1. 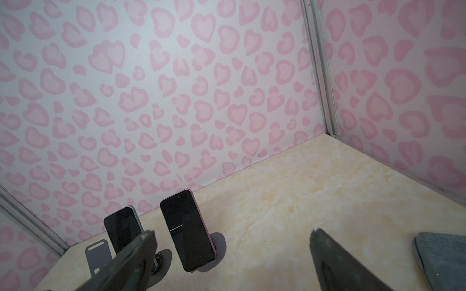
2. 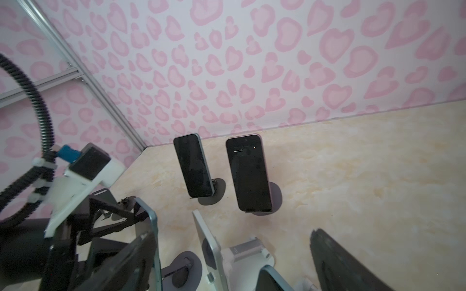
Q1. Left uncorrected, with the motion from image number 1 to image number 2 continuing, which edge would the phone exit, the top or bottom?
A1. top

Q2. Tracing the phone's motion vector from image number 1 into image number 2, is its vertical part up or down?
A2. up

